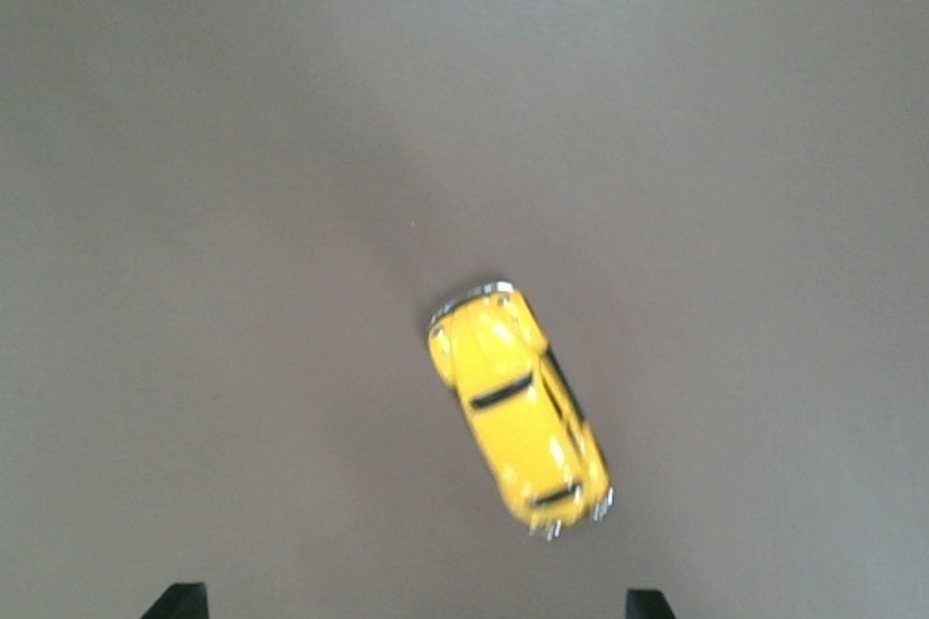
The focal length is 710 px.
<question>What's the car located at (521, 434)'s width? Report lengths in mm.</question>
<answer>44</answer>
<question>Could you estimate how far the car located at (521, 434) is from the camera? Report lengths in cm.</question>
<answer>28.6</answer>
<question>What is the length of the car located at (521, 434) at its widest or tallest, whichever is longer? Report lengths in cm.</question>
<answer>10.6</answer>
